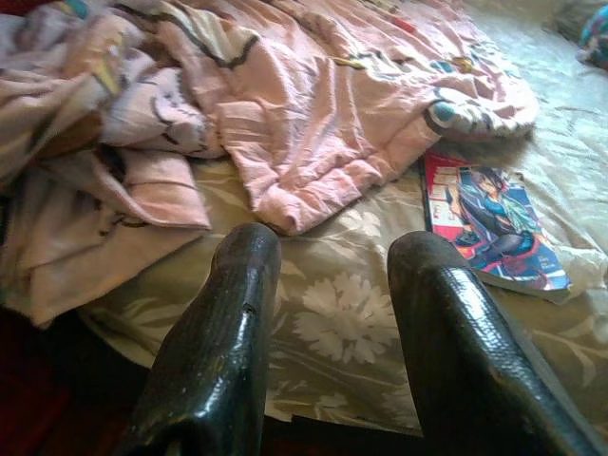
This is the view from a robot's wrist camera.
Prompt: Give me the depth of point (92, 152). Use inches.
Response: 12.8 inches

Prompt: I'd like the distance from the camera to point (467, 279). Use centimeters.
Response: 7.0 centimeters

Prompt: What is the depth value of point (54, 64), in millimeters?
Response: 324 millimeters

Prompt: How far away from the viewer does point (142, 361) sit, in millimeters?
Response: 435 millimeters

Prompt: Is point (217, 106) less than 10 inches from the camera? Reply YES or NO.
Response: NO

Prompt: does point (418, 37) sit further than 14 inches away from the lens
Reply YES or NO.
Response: YES

